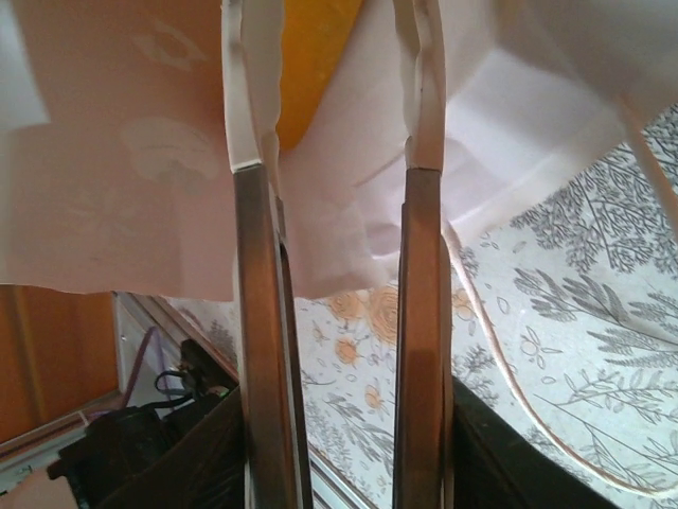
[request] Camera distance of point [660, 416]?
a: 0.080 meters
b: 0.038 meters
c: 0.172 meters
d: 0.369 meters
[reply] c: 0.172 meters
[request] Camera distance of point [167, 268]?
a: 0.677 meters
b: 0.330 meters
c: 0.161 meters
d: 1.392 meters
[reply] c: 0.161 meters
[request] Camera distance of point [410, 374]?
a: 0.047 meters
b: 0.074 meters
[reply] b: 0.074 meters
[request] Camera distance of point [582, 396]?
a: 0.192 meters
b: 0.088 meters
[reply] a: 0.192 meters
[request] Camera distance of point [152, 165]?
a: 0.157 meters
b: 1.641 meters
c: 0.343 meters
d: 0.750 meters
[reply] a: 0.157 meters
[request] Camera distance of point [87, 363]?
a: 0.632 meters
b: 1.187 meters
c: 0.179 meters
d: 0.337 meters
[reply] a: 0.632 meters
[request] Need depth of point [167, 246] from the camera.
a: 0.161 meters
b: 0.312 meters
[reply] a: 0.161 meters
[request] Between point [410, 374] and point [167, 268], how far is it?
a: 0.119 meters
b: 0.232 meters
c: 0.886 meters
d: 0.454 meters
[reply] a: 0.119 meters
